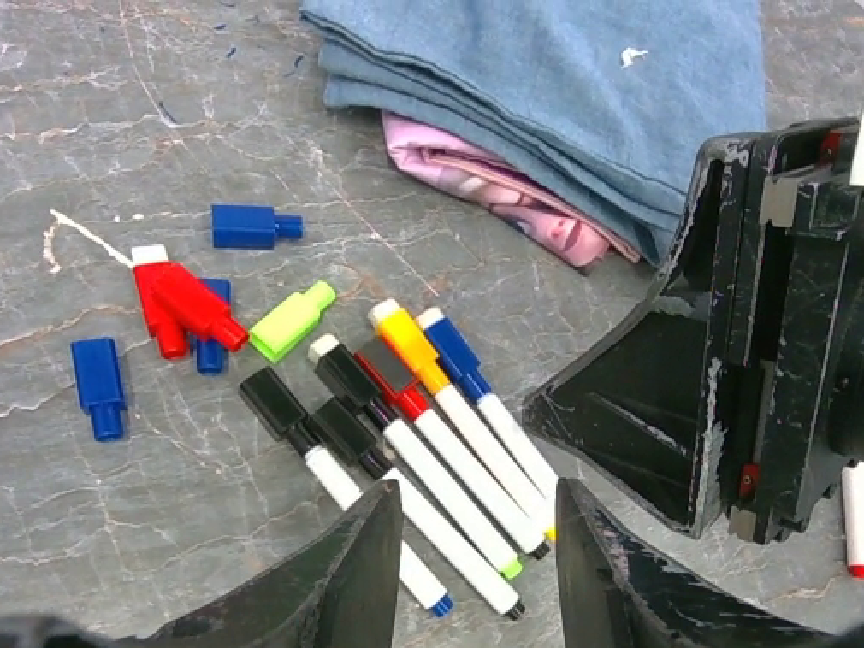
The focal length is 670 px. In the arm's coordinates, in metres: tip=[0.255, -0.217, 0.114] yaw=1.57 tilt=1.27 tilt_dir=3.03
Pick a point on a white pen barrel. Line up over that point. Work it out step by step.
White pen barrel: pixel (411, 448)
Going straight down, the gripper lands at: (380, 561)
Error right in the picture ~ 0.007 m
Error up in the picture ~ 0.039 m
Picture right, in the arm's axes = (cos(yaw), sin(yaw)) = (cos(1.57), sin(1.57)) = (0.001, 1.000)
Picture up, in the arm's axes = (-sin(yaw), cos(yaw)) = (-1.000, 0.001)
Move = error right * picture right + error up * picture up = 0.007 * (0.001, 1.000) + 0.039 * (-1.000, 0.001) = (-0.039, 0.007) m
New position = tip + move = (0.255, -0.217) + (-0.039, 0.007) = (0.216, -0.210) m
Distance to move = sqrt((-0.039)**2 + 0.007**2) = 0.040 m
Lined up before the move (within 0.02 m)? 0.040 >= 0.02, so no
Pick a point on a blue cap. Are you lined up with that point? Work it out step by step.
Blue cap: pixel (98, 383)
Going straight down, the gripper lands at: (380, 561)
Error right in the picture ~ -0.097 m
Error up in the picture ~ 0.049 m
Picture right, in the arm's axes = (cos(yaw), sin(yaw)) = (cos(1.57), sin(1.57)) = (0.001, 1.000)
Picture up, in the arm's axes = (-sin(yaw), cos(yaw)) = (-1.000, 0.001)
Move = error right * picture right + error up * picture up = -0.097 * (0.001, 1.000) + 0.049 * (-1.000, 0.001) = (-0.049, -0.097) m
New position = tip + move = (0.255, -0.217) + (-0.049, -0.097) = (0.206, -0.314) m
Distance to move = sqrt((-0.049)**2 + (-0.097)**2) = 0.109 m
Lined up (within 0.02 m)? 0.109 >= 0.02, so no
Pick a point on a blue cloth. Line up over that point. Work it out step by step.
Blue cloth: pixel (524, 77)
Going straight down, the gripper lands at: (380, 561)
Error right in the picture ~ 0.042 m
Error up in the picture ~ 0.199 m
Picture right, in the arm's axes = (cos(yaw), sin(yaw)) = (cos(1.57), sin(1.57)) = (0.001, 1.000)
Picture up, in the arm's axes = (-sin(yaw), cos(yaw)) = (-1.000, 0.001)
Move = error right * picture right + error up * picture up = 0.042 * (0.001, 1.000) + 0.199 * (-1.000, 0.001) = (-0.199, 0.042) m
New position = tip + move = (0.255, -0.217) + (-0.199, 0.042) = (0.056, -0.175) m
Distance to move = sqrt((-0.199)**2 + 0.042**2) = 0.203 m
Lined up before the move (within 0.02 m)? 0.203 >= 0.02, so no
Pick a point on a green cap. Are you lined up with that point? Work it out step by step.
Green cap: pixel (296, 315)
Going straight down, the gripper lands at: (380, 561)
Error right in the picture ~ -0.038 m
Error up in the picture ~ 0.084 m
Picture right, in the arm's axes = (cos(yaw), sin(yaw)) = (cos(1.57), sin(1.57)) = (0.001, 1.000)
Picture up, in the arm's axes = (-sin(yaw), cos(yaw)) = (-1.000, 0.001)
Move = error right * picture right + error up * picture up = -0.038 * (0.001, 1.000) + 0.084 * (-1.000, 0.001) = (-0.084, -0.038) m
New position = tip + move = (0.255, -0.217) + (-0.084, -0.038) = (0.171, -0.255) m
Distance to move = sqrt((-0.084)**2 + (-0.038)**2) = 0.092 m
Lined up (within 0.02 m)? 0.092 >= 0.02, so no
